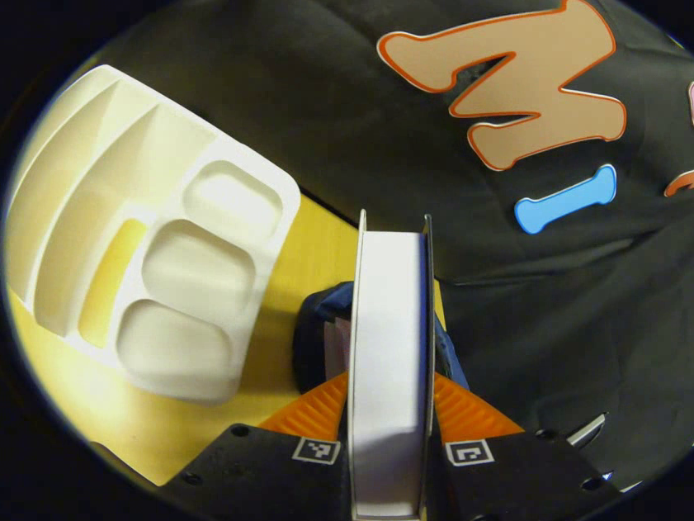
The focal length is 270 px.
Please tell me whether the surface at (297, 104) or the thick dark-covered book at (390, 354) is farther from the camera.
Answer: The surface at (297, 104).
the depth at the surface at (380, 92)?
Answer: 11.2 inches.
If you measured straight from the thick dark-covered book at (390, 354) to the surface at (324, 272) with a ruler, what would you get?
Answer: 17.6 inches.
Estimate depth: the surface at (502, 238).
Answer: 22.9 inches.
